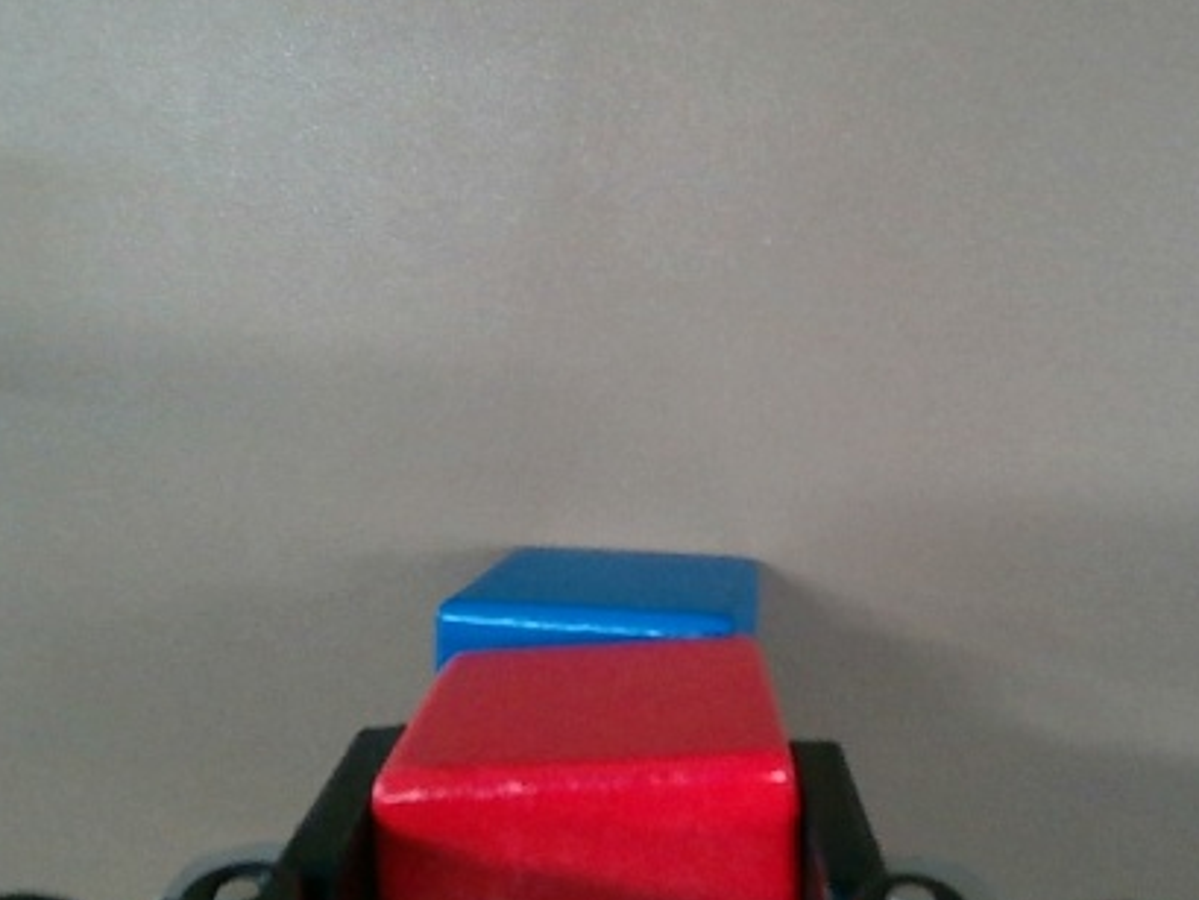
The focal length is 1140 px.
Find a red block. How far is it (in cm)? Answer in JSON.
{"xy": [590, 807], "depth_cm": 12.9}
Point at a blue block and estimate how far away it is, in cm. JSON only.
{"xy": [543, 593], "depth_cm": 19.4}
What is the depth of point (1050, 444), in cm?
21.9
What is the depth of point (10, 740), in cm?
25.4
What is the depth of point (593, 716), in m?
0.144
